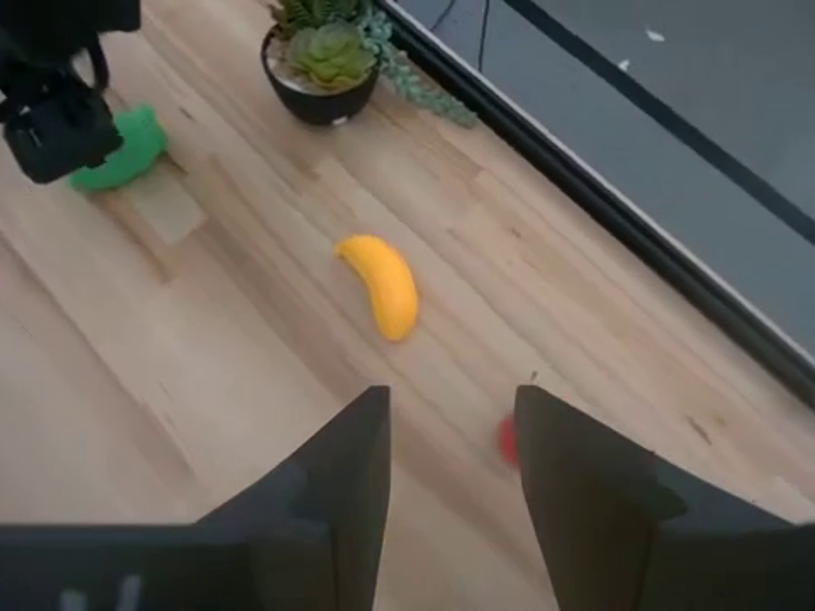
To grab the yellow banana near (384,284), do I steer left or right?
Left
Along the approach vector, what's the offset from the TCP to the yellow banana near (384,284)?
~0.309 meters
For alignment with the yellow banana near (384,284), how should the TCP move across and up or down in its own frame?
0.029 meters left, then 0.076 meters down
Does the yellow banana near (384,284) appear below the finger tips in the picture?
No
